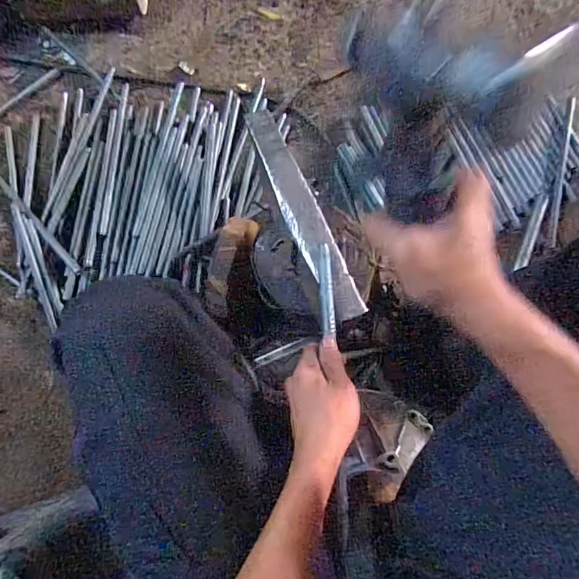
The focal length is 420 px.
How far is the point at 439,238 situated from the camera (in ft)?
0.848

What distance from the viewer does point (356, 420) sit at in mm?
407

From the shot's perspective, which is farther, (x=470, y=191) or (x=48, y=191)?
(x=48, y=191)

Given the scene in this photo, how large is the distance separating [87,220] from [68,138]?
7.94 inches

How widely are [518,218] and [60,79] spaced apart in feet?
3.375

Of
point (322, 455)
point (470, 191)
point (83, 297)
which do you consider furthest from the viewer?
point (83, 297)

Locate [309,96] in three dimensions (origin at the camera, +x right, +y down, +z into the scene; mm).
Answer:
(44, -420, 917)

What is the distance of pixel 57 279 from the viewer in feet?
2.730

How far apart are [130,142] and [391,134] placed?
1.791ft

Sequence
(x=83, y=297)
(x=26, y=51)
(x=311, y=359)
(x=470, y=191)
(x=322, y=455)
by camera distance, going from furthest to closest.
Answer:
1. (x=26, y=51)
2. (x=83, y=297)
3. (x=311, y=359)
4. (x=322, y=455)
5. (x=470, y=191)

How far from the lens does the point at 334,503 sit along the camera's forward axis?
40.5 centimetres

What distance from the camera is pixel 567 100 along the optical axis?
0.919 metres

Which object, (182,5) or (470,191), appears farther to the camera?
(182,5)

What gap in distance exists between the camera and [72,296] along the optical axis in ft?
2.698

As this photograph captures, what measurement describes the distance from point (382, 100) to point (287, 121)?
0.207 m

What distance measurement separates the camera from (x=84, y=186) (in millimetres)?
882

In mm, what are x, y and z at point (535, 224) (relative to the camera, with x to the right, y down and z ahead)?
(496, -130, 850)

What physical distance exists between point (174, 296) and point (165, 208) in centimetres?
18.1

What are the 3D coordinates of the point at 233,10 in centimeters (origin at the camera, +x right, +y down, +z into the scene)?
(-13.2, -65.1, 98.3)

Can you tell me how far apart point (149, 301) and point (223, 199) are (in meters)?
0.250

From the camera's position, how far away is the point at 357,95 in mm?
915

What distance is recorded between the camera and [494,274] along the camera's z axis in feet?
0.911

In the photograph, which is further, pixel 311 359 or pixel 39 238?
pixel 39 238
